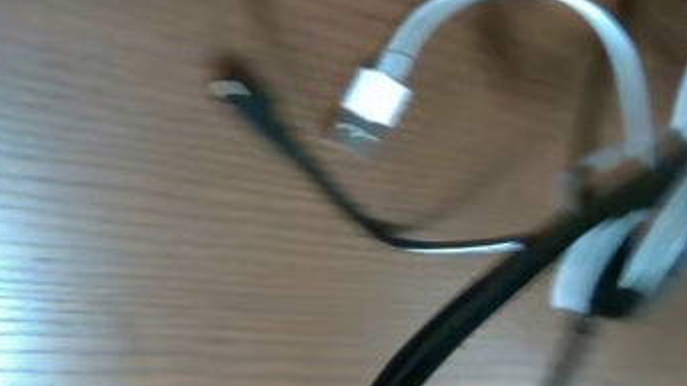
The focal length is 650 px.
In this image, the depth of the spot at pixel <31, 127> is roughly 16.2 cm.
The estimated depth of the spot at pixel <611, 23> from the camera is 25.7 cm.
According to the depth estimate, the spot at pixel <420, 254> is 25.9 cm from the camera.
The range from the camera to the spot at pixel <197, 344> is 22.0 cm.
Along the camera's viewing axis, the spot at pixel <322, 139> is 21.1 cm out.
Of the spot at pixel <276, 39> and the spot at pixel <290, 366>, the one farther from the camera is the spot at pixel <290, 366>.
